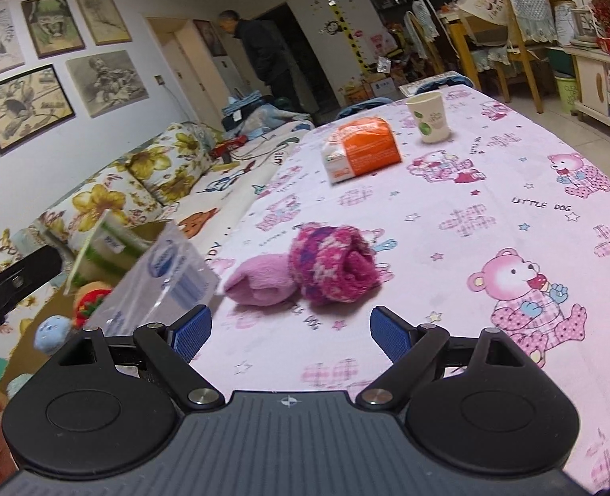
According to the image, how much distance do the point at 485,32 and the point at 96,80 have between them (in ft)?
7.880

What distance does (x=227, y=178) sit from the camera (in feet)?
4.242

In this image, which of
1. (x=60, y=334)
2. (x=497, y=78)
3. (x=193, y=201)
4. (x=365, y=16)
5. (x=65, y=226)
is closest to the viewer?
(x=60, y=334)

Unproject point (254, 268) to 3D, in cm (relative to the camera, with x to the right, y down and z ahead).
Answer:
(-4.6, 1.9, 26.7)

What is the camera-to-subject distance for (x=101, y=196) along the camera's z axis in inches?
36.48

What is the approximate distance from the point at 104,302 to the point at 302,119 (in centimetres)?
172.7

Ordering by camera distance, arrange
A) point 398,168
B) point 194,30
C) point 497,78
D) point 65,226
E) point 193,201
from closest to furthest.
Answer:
point 398,168, point 65,226, point 193,201, point 497,78, point 194,30

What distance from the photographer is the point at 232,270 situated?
15.15 inches

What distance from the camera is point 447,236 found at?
0.833 ft

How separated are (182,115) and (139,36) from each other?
2.554 ft

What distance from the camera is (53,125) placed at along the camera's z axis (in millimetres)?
957

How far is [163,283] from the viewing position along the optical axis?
0.829 feet

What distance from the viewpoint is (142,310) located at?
0.225 meters

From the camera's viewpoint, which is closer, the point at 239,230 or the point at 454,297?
the point at 454,297

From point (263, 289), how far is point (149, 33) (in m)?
2.494

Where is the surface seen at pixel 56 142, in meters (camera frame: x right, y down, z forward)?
(-1.189, -0.500, 0.977)

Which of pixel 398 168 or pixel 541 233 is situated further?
pixel 398 168

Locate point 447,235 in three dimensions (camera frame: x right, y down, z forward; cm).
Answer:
(13.4, -1.1, 25.5)

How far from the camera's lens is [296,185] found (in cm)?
54.5

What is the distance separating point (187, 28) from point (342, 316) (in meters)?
3.230

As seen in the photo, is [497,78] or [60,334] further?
[497,78]

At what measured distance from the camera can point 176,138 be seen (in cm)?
139.0

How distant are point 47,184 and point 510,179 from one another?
61.03 inches
